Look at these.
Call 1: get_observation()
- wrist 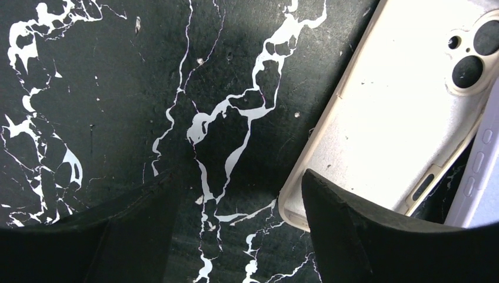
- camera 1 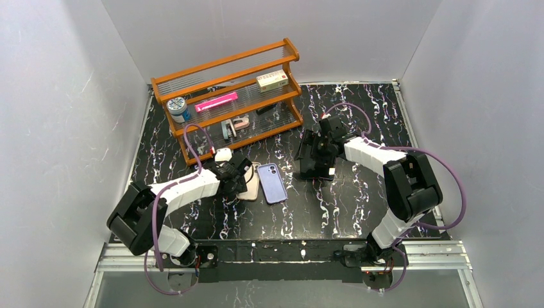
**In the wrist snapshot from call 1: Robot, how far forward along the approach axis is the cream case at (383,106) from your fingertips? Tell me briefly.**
Roughly 2.2 cm ahead of the tips.

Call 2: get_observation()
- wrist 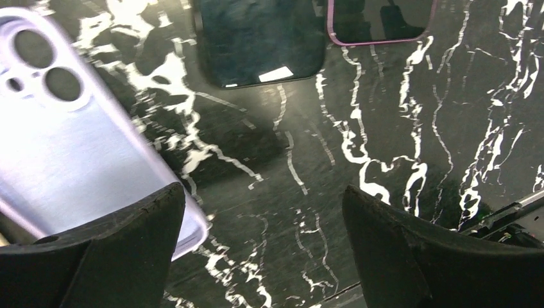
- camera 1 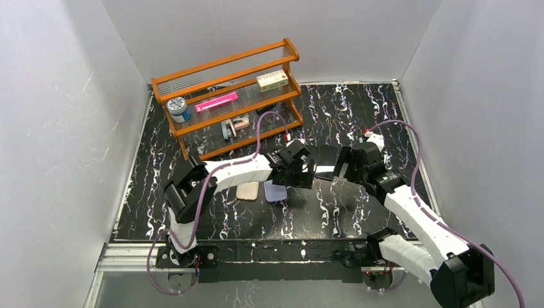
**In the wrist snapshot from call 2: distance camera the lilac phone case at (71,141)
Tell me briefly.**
Approximately 14.2 cm.

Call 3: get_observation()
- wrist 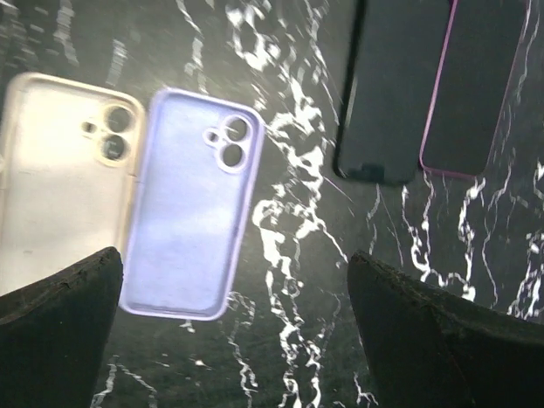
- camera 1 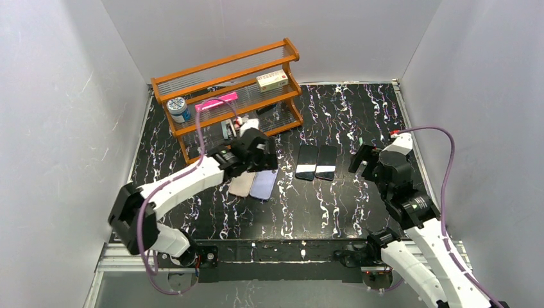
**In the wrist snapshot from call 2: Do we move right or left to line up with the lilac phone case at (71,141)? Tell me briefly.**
Should be left.

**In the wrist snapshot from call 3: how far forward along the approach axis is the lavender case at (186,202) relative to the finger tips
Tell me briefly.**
The lavender case at (186,202): 8.9 cm.

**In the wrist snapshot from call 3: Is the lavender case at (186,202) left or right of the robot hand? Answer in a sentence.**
That's left.

